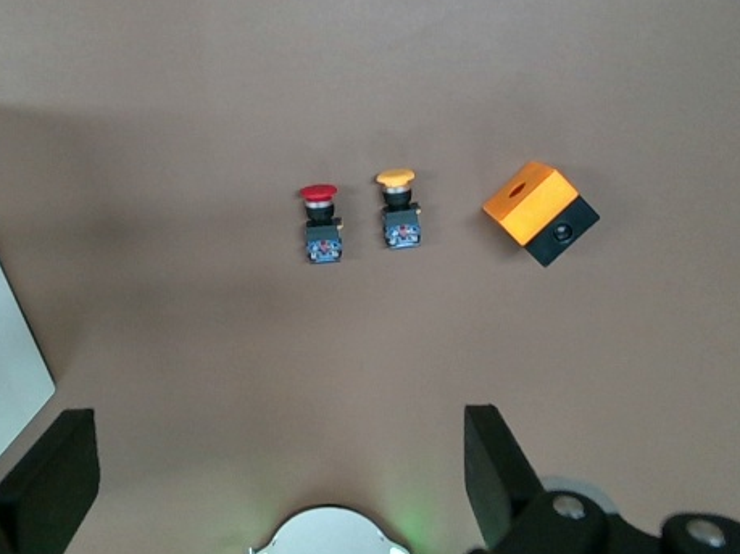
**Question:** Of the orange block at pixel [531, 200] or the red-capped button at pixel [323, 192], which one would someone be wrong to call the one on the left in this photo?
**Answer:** the orange block

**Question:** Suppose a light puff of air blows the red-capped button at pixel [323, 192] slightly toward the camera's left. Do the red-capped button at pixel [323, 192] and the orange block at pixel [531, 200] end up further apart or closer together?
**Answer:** further apart

